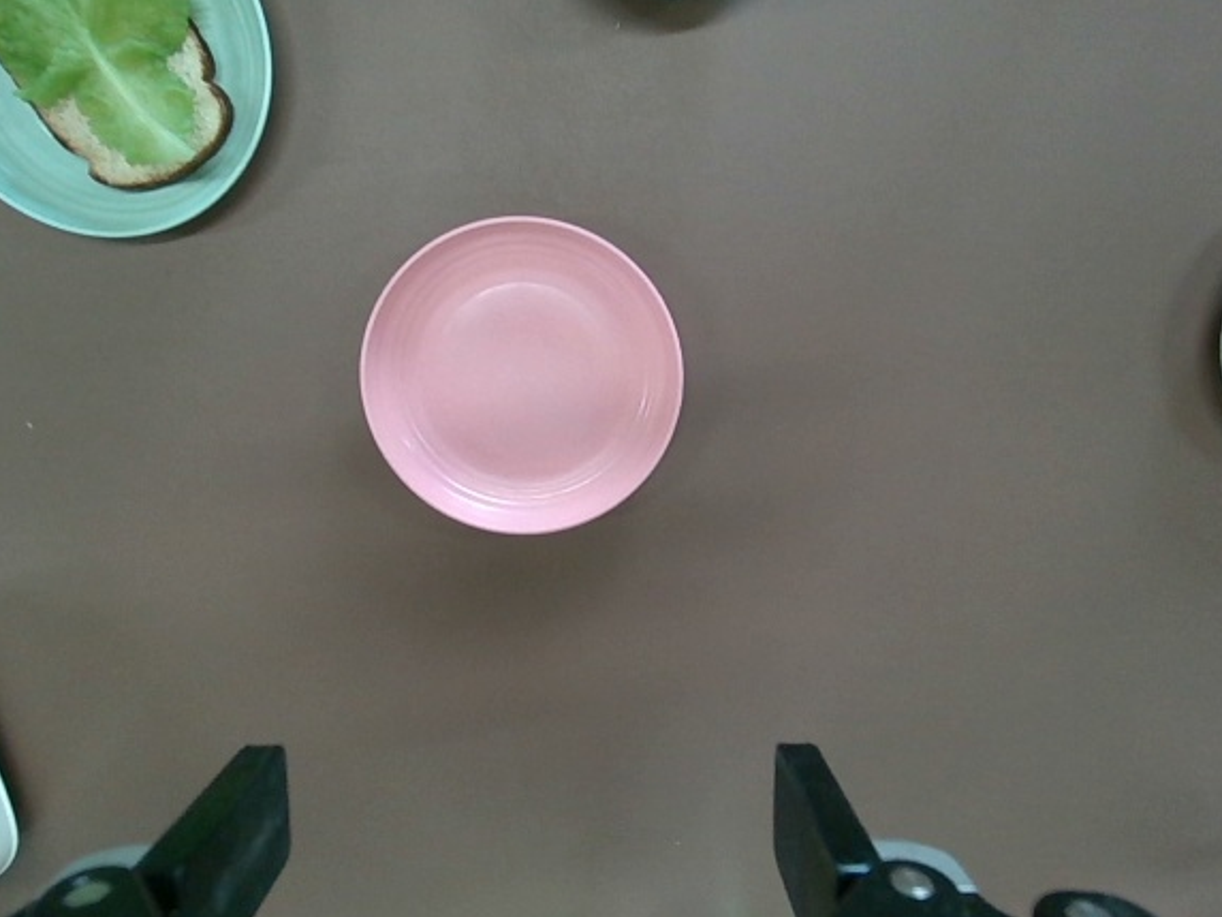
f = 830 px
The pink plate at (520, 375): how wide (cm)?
approx. 19.8 centimeters

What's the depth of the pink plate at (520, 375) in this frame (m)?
approx. 0.531 meters

